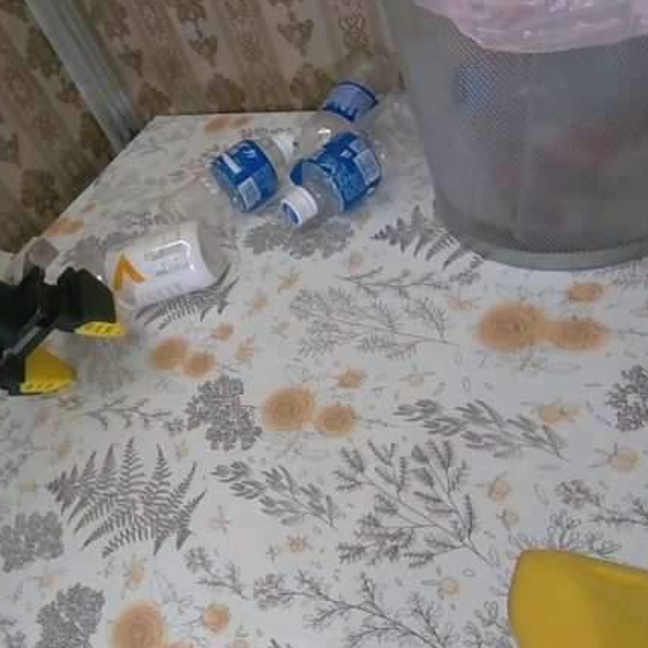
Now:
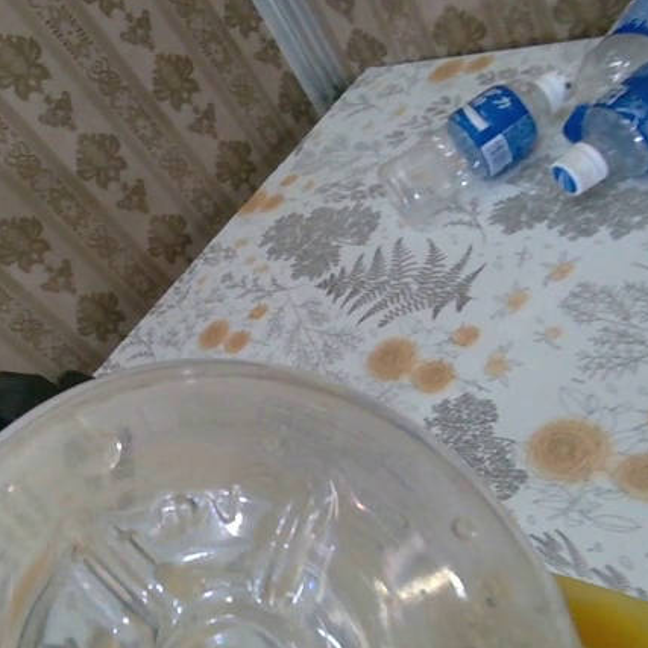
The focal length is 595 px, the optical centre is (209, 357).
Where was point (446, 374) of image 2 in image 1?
[209, 362]
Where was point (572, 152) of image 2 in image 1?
[294, 193]
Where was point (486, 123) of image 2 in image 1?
[239, 168]
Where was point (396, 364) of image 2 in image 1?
[172, 357]
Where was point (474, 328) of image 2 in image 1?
[230, 326]
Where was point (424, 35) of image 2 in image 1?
[199, 94]
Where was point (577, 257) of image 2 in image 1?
[300, 271]
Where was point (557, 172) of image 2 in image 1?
[285, 207]
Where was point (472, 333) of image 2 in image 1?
[228, 329]
